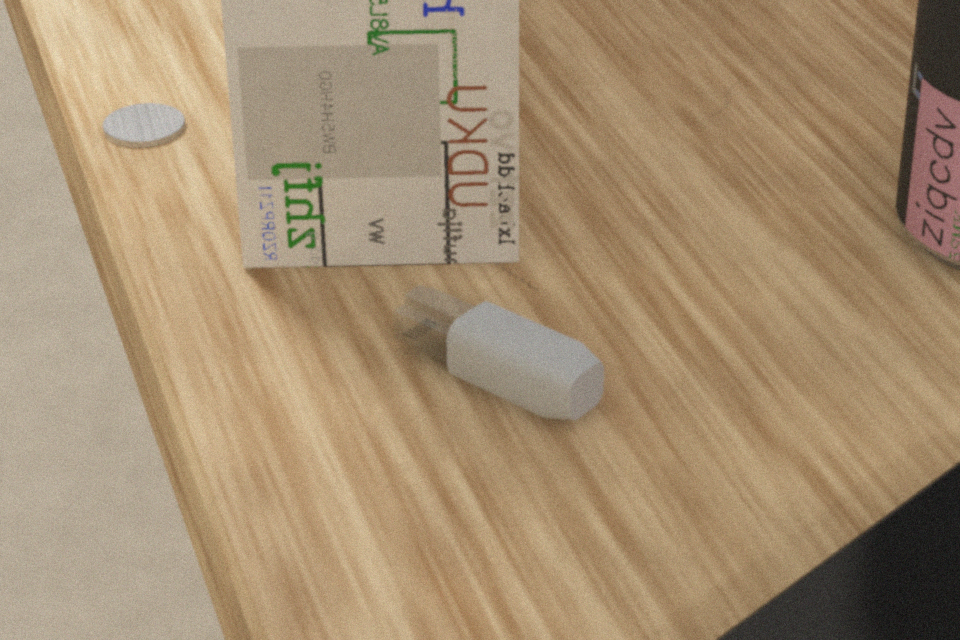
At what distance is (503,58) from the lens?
43.3 cm

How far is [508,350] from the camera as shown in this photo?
0.409 m

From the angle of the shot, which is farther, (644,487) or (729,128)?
(729,128)

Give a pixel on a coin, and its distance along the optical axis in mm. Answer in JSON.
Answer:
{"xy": [144, 125], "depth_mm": 512}

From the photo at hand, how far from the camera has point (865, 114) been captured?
517 millimetres

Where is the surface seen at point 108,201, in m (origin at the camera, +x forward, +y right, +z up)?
(0.485, -0.085, 0.027)

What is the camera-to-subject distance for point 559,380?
0.404 meters

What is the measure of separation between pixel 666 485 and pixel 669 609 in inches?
1.38

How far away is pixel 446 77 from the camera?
1.428 ft

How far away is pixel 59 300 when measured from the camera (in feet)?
6.445

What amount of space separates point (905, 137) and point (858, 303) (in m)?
0.040

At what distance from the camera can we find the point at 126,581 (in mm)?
1626

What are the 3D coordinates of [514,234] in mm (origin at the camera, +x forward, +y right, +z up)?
(456, 7, 18)

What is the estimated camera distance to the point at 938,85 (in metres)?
0.437

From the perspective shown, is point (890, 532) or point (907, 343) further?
point (907, 343)

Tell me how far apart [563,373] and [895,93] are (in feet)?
0.540

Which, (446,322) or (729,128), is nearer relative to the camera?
(446,322)

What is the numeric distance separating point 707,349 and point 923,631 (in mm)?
100
